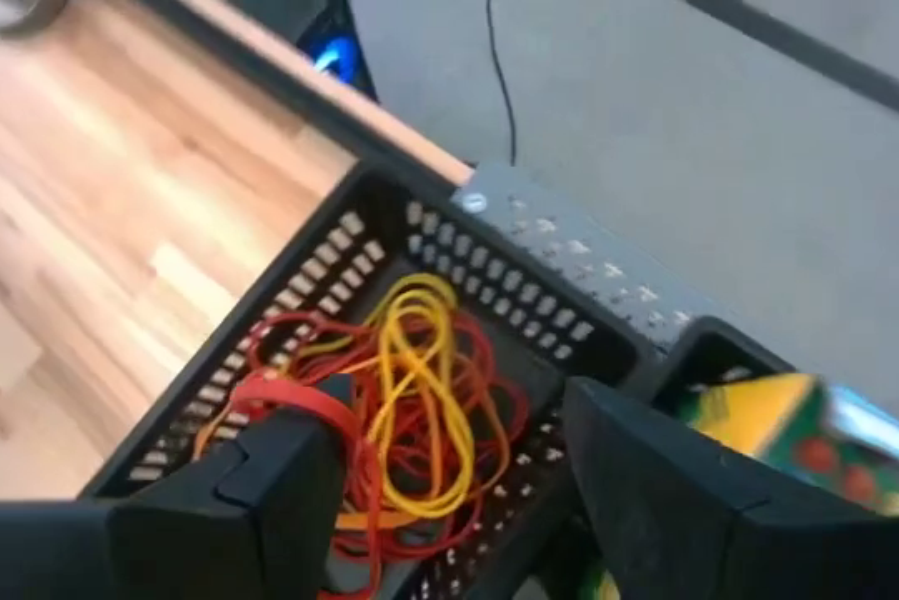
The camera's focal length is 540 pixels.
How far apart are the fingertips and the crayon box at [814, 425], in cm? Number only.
6.7

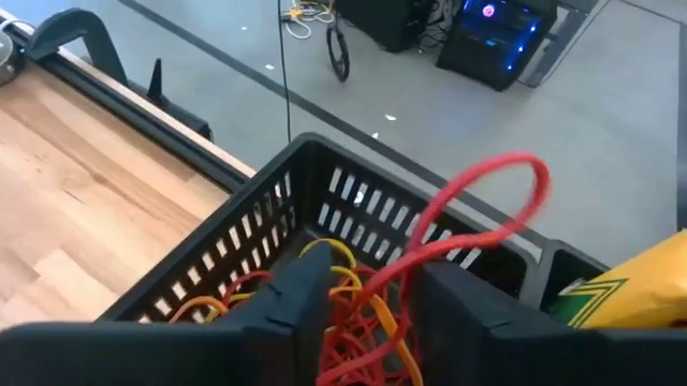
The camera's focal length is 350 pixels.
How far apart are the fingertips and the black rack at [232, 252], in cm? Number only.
6.3

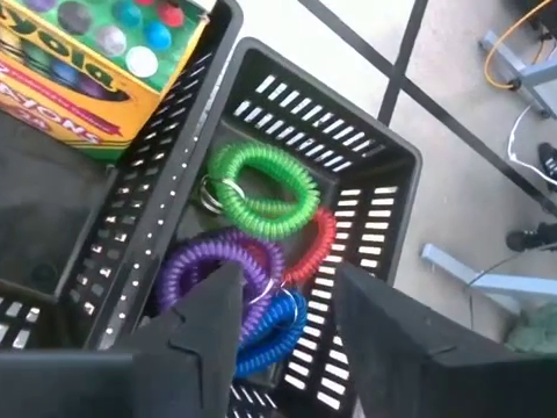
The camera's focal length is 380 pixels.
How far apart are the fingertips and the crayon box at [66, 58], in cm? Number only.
8.4

